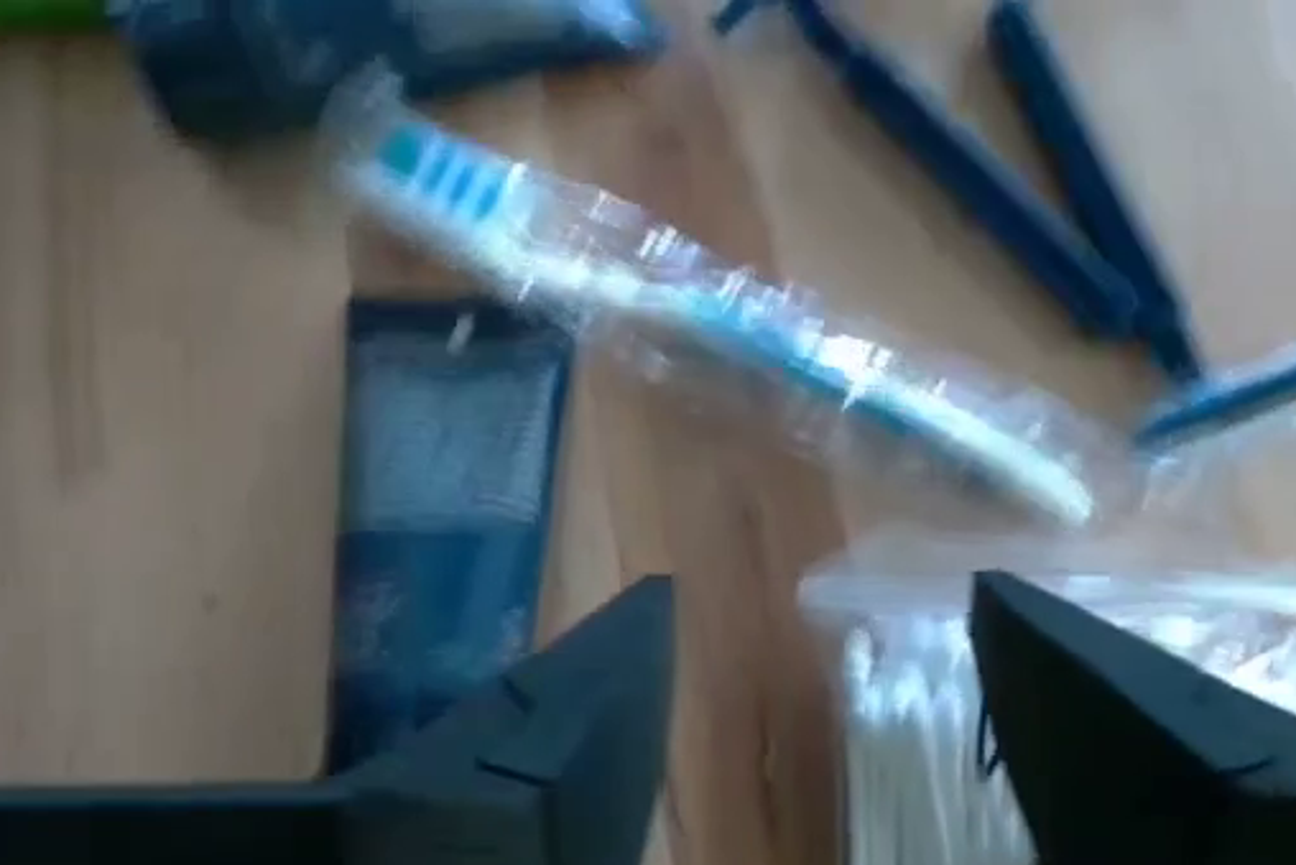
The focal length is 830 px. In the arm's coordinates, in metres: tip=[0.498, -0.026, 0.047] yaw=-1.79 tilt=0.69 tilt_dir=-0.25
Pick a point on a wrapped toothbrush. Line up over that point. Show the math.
Wrapped toothbrush: at (743, 332)
Spot straight below the gripper: (806, 639)
Offset right in the picture ≈ -0.013 m
Offset up in the picture ≈ 0.059 m
Picture right, in the arm's axes = (cos(yaw), sin(yaw)) = (cos(-1.79), sin(-1.79)) = (-0.217, -0.976)
Picture up, in the arm's axes = (-sin(yaw), cos(yaw)) = (0.976, -0.217)
Move = offset right * picture right + offset up * picture up = -0.013 * (-0.217, -0.976) + 0.059 * (0.976, -0.217) = (0.060, 0.000) m
New position = tip + move = (0.498, -0.026) + (0.060, 0.000) = (0.558, -0.026) m
Distance to move = sqrt(0.060^2 + 0.000^2) = 0.060 m
Lined up already (within 0.02 m)? 0.060 >= 0.02, so no
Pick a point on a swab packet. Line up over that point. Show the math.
Swab packet: at (919, 741)
Spot straight below the gripper: (806, 639)
Offset right in the picture ≈ 0.016 m
Offset up in the picture ≈ -0.018 m
Picture right, in the arm's axes = (cos(yaw), sin(yaw)) = (cos(-1.79), sin(-1.79)) = (-0.217, -0.976)
Picture up, in the arm's axes = (-sin(yaw), cos(yaw)) = (0.976, -0.217)
Move = offset right * picture right + offset up * picture up = 0.016 * (-0.217, -0.976) + (-0.018) * (0.976, -0.217) = (-0.021, -0.012) m
New position = tip + move = (0.498, -0.026) + (-0.021, -0.012) = (0.477, -0.038) m
Distance to move = sqrt((-0.021)^2 + (-0.012)^2) = 0.024 m
Lined up already (within 0.02 m)? 0.024 >= 0.02, so no
